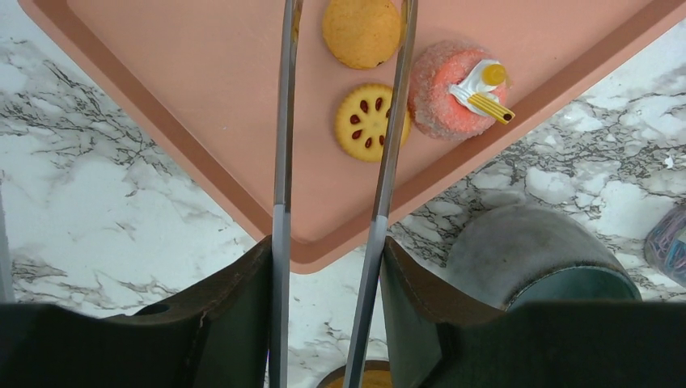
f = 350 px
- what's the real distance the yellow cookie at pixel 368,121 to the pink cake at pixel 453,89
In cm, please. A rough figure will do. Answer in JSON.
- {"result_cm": 5}
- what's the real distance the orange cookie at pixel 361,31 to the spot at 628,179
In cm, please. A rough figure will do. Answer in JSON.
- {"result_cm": 22}
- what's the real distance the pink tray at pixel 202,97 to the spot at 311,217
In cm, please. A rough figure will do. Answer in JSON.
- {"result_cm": 10}
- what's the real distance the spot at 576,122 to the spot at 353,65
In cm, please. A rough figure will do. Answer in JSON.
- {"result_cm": 16}
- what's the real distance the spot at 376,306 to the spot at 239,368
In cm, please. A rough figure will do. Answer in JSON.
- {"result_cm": 20}
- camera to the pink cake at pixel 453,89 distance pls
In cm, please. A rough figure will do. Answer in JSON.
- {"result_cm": 18}
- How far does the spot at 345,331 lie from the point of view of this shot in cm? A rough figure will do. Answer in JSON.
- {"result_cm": 29}
